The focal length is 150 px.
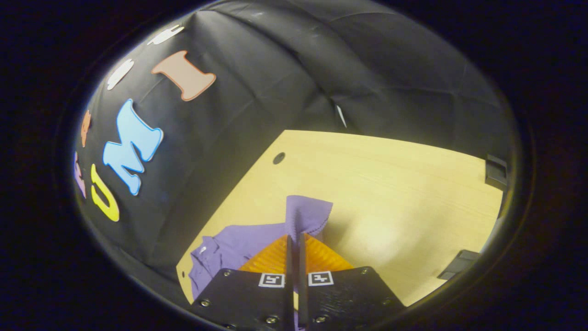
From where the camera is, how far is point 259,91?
1.605 ft

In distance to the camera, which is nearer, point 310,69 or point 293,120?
point 310,69

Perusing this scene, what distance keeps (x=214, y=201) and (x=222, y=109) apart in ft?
1.37

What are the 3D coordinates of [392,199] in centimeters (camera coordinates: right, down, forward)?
(15.5, 5.3, 19.3)

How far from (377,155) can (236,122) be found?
489mm

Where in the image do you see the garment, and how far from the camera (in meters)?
[229,250], 0.306 meters

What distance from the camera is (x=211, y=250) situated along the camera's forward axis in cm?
34.8

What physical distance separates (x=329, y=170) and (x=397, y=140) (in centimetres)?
16.9

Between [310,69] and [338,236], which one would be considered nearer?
[338,236]

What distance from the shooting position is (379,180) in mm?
227

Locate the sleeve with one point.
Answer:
(305, 214)

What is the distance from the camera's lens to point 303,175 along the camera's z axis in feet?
1.18

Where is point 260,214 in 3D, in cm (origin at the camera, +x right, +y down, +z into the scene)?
(-9.0, 13.1, 36.0)

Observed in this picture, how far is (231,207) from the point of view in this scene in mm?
471

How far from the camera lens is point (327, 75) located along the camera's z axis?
431 mm

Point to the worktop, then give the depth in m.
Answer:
(390, 184), 0.209 m

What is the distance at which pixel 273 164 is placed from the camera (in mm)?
480

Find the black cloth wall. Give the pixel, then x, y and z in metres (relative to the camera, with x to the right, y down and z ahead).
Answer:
(257,78), at (-0.145, -0.403, 0.456)

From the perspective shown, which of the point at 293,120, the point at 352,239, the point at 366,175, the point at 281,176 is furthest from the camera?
the point at 293,120

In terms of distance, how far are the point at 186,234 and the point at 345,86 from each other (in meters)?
0.99

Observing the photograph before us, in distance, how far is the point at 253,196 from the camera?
430 mm
